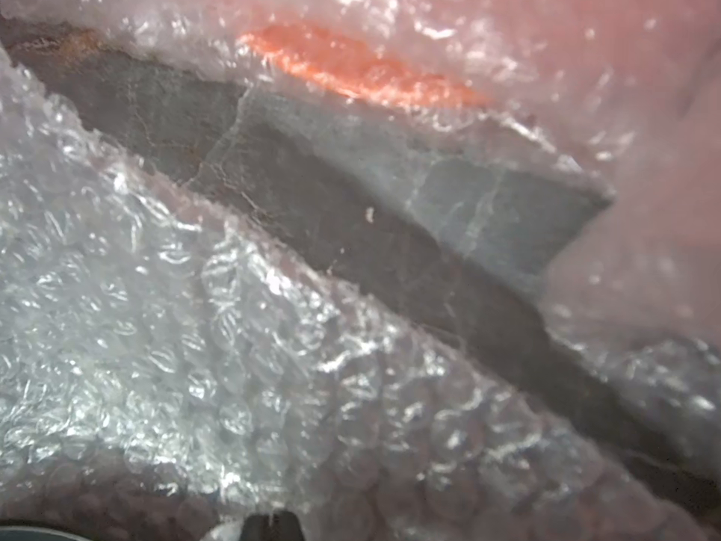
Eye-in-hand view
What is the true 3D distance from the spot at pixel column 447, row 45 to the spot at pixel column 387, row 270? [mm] 51
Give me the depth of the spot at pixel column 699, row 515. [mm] 114
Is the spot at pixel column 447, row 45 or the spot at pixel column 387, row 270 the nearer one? spot at pixel column 447, row 45
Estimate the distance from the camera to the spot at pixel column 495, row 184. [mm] 129
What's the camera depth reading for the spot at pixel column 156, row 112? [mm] 137
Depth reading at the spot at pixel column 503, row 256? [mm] 125
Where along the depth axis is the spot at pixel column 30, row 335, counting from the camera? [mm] 126
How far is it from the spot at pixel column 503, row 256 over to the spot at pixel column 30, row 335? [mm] 125
